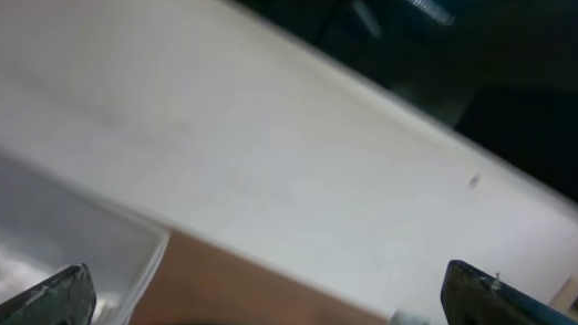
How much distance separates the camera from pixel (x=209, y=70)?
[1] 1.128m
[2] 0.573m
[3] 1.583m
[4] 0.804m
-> 2
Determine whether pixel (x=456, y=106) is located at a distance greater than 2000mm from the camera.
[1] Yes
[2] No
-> 2
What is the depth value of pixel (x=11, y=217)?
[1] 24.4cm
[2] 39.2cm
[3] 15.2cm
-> 2
